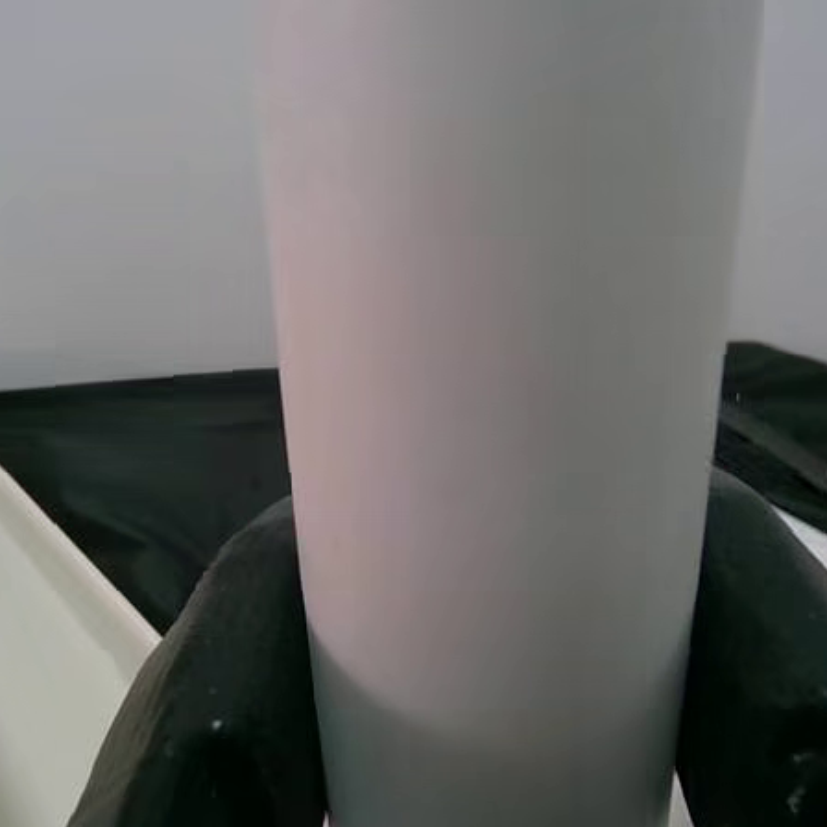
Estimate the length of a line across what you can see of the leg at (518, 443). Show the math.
Real span ≈ 3.5 cm
Edge pixels: (288, 443), (713, 443)
Span in the image = 713 − 288 = 425 px
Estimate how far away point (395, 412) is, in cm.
5.5
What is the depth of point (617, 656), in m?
0.059
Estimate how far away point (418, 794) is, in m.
0.063
